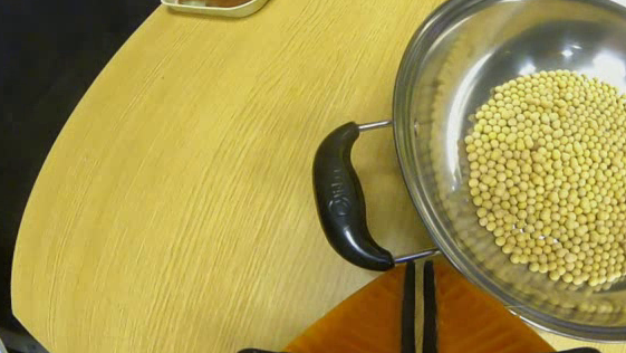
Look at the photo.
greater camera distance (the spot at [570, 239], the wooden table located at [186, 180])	The wooden table located at [186, 180].
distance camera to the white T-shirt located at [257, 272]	Not in frame.
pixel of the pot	[584, 153]
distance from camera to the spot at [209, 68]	31 cm.
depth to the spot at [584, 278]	16 cm.
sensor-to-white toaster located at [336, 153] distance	Not found.
